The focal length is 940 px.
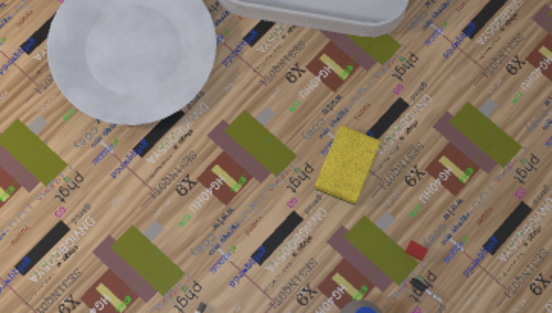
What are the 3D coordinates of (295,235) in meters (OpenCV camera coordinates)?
(0.028, 0.119, 1.392)

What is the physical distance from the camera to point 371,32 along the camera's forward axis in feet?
4.82

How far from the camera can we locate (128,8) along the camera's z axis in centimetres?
149.1

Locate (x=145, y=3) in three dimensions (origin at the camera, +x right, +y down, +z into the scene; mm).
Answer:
(-205, -240, 1492)

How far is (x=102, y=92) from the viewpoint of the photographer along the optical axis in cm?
144.8

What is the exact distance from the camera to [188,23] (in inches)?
58.18

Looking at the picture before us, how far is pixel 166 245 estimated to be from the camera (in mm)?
1388

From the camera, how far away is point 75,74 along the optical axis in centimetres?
145.2

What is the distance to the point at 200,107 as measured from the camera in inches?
57.06

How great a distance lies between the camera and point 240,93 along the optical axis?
1.46 metres

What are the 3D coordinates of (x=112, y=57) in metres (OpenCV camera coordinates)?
(-0.254, -0.153, 1.468)

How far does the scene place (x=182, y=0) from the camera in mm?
1483
